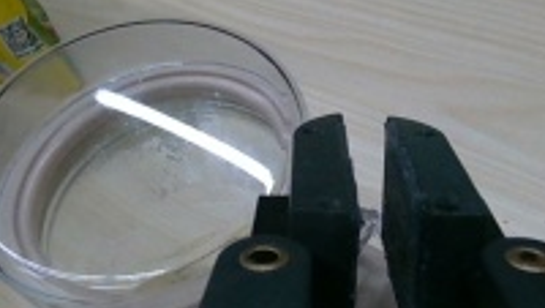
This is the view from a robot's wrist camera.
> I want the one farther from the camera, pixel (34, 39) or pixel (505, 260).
pixel (34, 39)
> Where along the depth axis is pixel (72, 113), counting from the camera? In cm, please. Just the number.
16.0
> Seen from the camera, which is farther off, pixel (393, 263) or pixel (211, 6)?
pixel (211, 6)
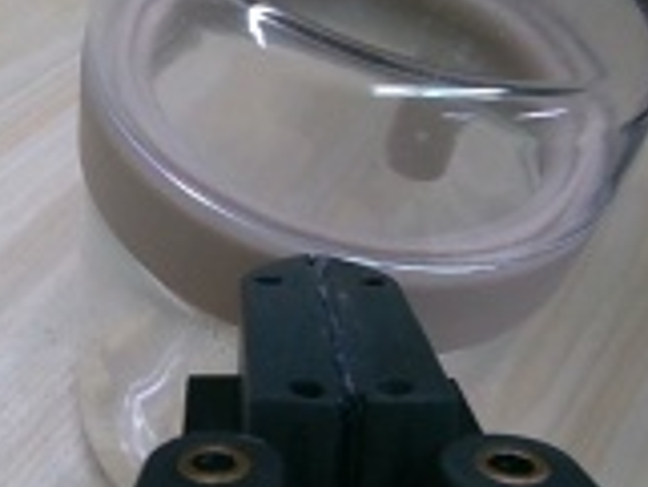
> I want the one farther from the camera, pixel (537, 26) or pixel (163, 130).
pixel (537, 26)
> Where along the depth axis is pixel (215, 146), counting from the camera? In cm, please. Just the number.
12.1
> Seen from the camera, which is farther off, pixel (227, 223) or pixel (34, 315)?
pixel (34, 315)
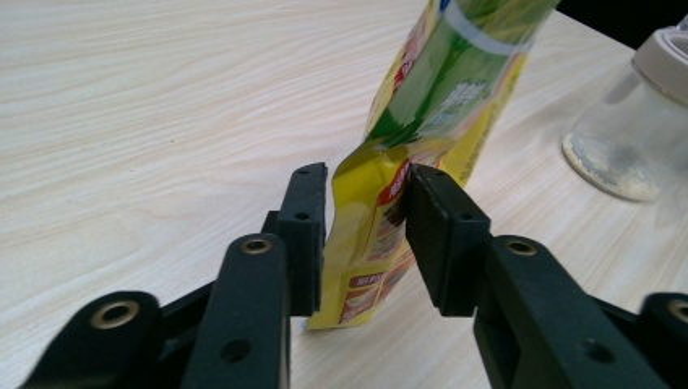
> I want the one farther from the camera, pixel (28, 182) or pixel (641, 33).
pixel (641, 33)
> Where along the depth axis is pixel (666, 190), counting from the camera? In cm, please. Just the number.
27.7
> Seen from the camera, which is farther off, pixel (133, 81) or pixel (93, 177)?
pixel (133, 81)
